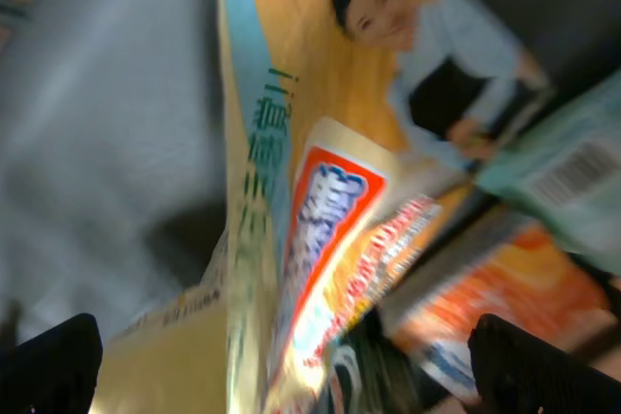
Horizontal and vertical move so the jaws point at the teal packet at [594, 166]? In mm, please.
right: 109, up: 25
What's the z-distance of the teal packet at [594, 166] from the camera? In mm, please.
132
